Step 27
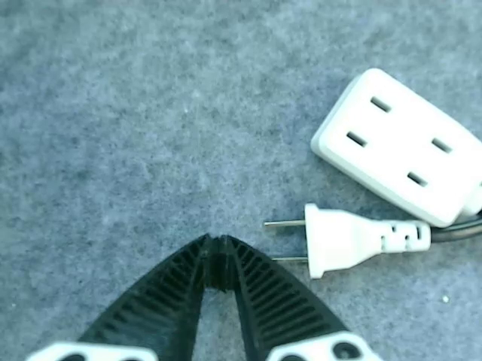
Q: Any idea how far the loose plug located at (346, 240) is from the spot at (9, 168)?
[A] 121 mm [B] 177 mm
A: [A] 121 mm
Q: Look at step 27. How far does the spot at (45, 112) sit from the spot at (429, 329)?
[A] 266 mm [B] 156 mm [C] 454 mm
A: [B] 156 mm
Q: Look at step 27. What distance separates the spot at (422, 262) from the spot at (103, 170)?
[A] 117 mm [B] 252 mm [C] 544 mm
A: [A] 117 mm
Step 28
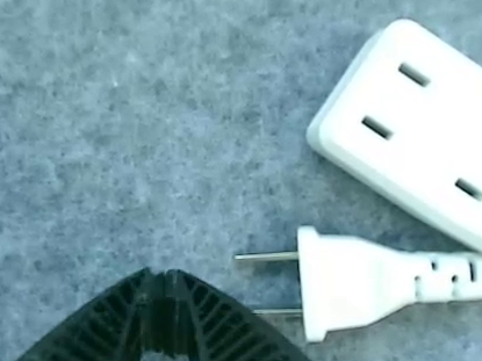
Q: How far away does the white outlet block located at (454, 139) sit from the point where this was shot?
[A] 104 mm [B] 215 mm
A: [A] 104 mm
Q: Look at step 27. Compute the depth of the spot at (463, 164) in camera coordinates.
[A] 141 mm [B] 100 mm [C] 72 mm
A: [B] 100 mm
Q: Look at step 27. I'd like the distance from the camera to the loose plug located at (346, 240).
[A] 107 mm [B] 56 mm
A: [A] 107 mm
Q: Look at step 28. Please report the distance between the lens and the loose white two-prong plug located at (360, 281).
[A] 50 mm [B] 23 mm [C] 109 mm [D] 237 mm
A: [C] 109 mm
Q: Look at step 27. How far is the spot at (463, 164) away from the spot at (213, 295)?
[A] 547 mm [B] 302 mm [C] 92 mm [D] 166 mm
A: [C] 92 mm
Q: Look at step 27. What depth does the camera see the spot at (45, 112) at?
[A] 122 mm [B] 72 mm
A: [A] 122 mm
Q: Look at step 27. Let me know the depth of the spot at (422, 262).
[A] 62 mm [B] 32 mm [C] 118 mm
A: [C] 118 mm
